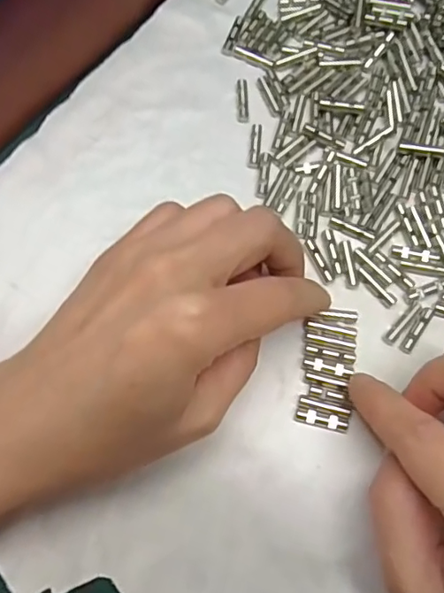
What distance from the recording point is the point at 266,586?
7.91 inches

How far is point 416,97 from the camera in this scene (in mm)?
251

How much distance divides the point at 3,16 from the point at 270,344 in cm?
17.0

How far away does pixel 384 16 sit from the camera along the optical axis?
0.843 ft

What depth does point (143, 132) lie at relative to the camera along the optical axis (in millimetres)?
249

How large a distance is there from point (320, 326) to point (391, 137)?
9.3 cm

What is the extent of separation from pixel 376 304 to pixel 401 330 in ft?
0.048

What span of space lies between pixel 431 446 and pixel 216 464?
0.080 metres

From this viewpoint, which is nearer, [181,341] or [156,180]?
[181,341]

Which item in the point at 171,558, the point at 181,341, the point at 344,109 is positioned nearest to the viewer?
the point at 181,341

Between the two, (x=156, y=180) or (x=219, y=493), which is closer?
(x=219, y=493)

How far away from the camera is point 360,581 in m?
0.203

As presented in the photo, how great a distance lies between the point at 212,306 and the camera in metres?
0.164

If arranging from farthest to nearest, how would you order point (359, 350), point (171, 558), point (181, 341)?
1. point (359, 350)
2. point (171, 558)
3. point (181, 341)

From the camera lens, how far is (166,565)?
0.201 m

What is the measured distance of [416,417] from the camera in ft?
0.579

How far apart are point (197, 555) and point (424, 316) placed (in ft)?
0.414

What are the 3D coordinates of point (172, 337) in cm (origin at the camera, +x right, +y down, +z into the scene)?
(-1.5, 1.2, 16.1)

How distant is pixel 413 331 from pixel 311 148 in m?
0.090

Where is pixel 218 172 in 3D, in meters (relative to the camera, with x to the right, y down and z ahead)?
(-0.001, -0.055, 0.244)

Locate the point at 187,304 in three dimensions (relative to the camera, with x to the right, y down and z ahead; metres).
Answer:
(-0.010, 0.002, 0.162)

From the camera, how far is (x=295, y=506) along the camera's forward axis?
20.9cm

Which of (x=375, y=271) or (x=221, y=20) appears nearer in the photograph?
(x=375, y=271)
